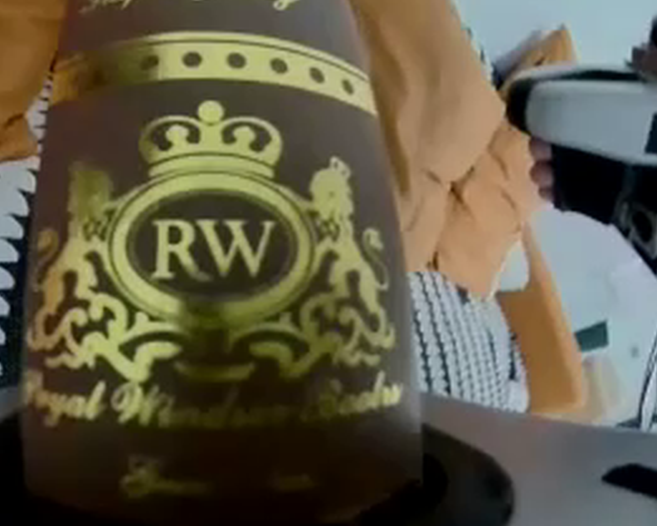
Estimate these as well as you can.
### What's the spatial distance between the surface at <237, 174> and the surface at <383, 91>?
34.3 centimeters

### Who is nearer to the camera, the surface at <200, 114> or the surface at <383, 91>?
The surface at <200, 114>

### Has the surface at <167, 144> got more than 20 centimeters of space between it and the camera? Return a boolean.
False

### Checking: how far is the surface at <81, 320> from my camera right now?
6.7 centimeters

